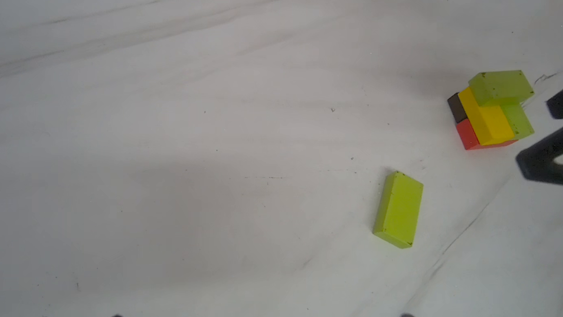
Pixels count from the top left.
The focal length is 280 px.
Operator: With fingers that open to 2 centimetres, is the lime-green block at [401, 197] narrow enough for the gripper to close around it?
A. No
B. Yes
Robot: A. No
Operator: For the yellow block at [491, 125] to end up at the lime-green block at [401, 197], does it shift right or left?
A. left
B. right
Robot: A. left
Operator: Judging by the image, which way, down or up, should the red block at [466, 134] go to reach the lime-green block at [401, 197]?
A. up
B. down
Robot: B. down
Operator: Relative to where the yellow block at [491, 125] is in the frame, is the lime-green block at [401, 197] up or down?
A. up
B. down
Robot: B. down
